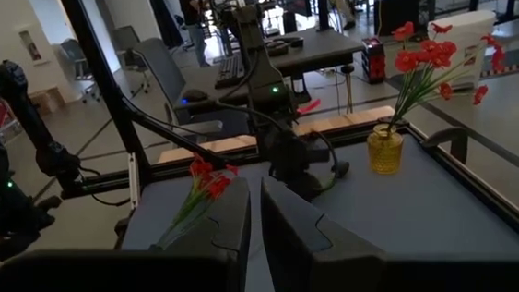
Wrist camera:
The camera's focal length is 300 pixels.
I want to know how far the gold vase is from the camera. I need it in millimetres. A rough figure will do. 647
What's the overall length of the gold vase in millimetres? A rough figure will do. 113
